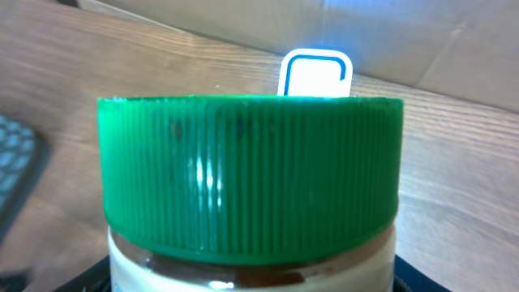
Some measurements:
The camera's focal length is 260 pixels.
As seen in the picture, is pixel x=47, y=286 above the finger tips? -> No.
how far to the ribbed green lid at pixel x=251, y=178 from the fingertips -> Distance is 5.3 cm.
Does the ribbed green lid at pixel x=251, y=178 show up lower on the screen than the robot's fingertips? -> No.
